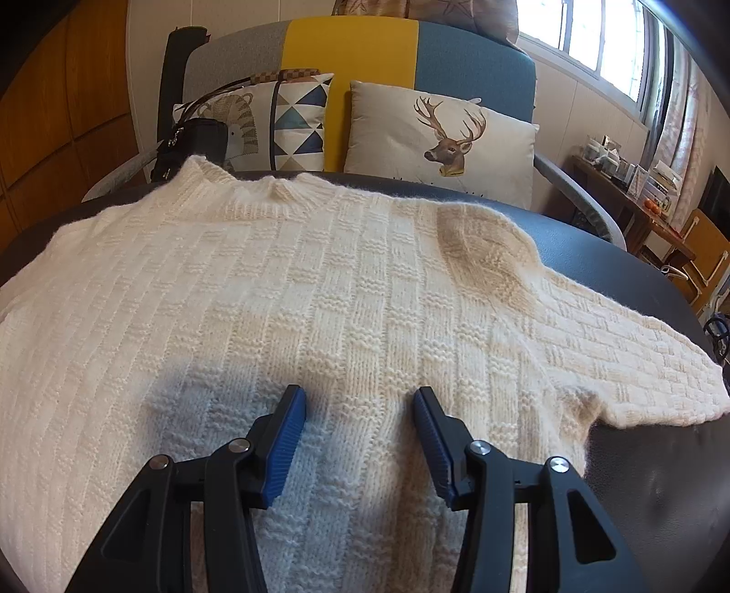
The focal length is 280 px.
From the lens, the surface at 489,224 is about 17.6 cm away.
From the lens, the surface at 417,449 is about 10.7 cm away.
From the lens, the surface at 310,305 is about 14.9 cm away.
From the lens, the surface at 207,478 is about 6.1 cm away.
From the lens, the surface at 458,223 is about 18.6 cm away.
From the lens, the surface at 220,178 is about 22.0 cm away.
